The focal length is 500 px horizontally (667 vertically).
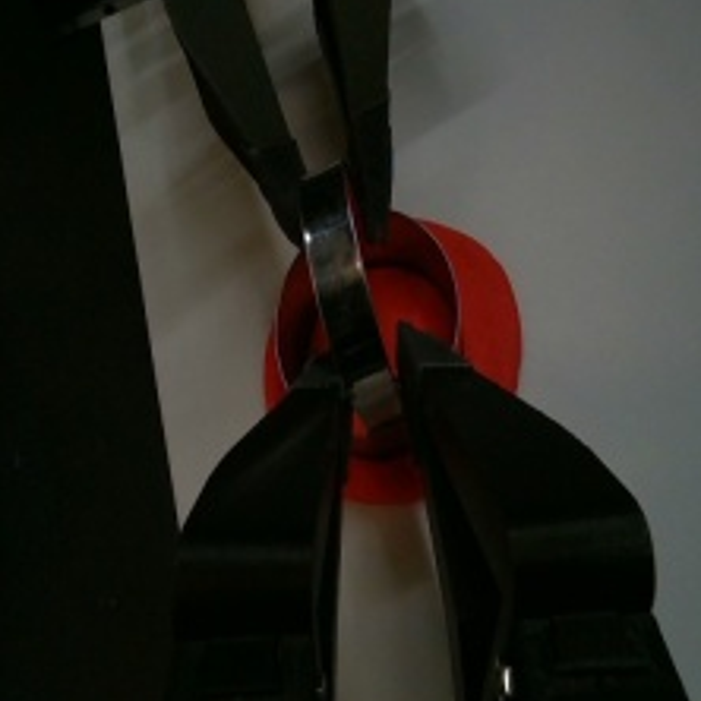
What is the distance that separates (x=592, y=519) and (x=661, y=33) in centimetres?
14.8

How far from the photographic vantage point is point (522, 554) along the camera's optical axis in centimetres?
7.1

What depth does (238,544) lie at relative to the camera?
7.3 centimetres

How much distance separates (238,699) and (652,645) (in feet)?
0.187

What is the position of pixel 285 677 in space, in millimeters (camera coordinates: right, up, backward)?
(-9, -34, -68)

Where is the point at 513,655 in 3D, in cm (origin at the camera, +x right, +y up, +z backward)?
(2.3, -3.3, -7.1)

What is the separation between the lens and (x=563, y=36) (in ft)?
0.553

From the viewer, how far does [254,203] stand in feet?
0.576

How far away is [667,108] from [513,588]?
0.142 meters

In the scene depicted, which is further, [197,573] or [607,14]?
[607,14]

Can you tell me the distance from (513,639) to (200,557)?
0.151ft

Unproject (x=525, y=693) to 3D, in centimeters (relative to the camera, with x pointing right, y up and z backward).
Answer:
(2.3, -3.4, -6.6)

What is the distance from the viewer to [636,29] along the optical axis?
164 millimetres

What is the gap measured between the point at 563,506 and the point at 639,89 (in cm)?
13.1

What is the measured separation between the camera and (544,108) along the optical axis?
16.4 centimetres

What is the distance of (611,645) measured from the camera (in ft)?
0.227

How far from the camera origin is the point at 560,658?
0.068 m

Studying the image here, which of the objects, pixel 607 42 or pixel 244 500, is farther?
pixel 607 42

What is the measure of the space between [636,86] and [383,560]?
138 millimetres

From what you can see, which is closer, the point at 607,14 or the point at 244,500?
the point at 244,500

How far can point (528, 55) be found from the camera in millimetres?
170
